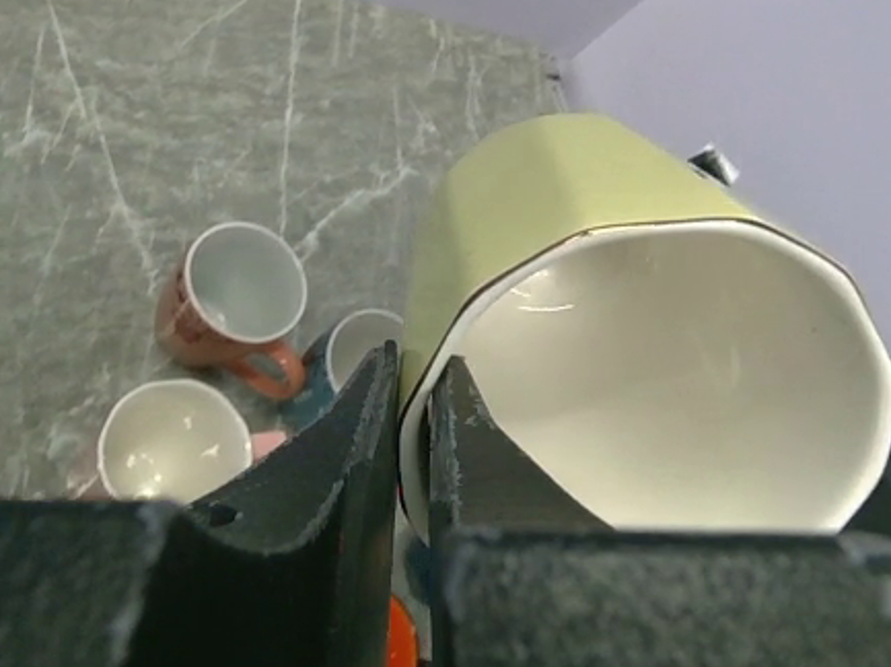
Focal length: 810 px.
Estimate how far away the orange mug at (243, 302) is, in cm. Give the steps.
True span ≈ 8.3 cm
Opposite edges: (169, 276), (296, 322)
Span in the image = √((296 - 169)² + (322 - 276)²) = 135 px
Depth = focal length × true span / span in the image = 810 × 8.3 / 135 = 49.8 cm
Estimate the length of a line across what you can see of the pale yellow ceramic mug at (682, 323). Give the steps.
True span ≈ 7.7 cm
Opposite edges: (406, 328), (871, 321)
Span in the image = √((871 - 406)² + (328 - 321)²) = 465 px
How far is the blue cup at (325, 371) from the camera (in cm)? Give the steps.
True span ≈ 10.6 cm
Opposite edges: (280, 417), (386, 311)
Span in the image = √((386 - 280)² + (417 - 311)²) = 150 px
Depth = focal length × true span / span in the image = 810 × 10.6 / 150 = 57.2 cm
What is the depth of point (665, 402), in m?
0.18
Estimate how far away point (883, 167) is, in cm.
73.3
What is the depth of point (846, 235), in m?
0.76
